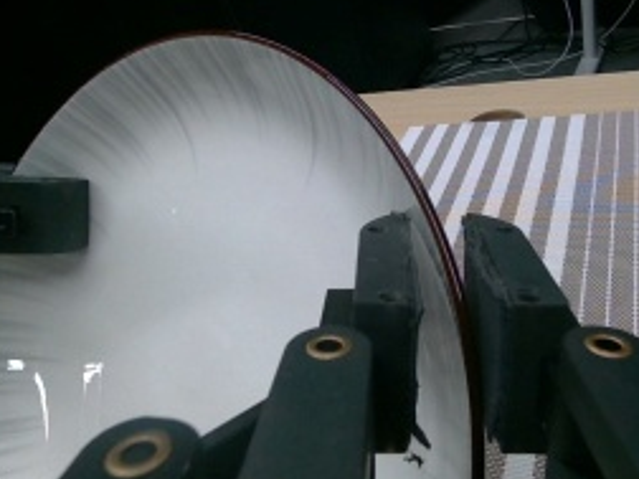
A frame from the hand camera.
[request] Along the camera's depth axis, how much farther is pixel 95,117 than pixel 163,51?
[reply] about 2.4 centimetres
[request] Is it more than 20 centimetres from the camera to pixel 452,209? Yes or no?
[reply] yes
[request] closer one? pixel 635,110 / pixel 36,153
[reply] pixel 36,153
[request] Estimate the extra distance from the camera to pixel 472,57 compared with pixel 290,1.
[reply] about 51.2 centimetres
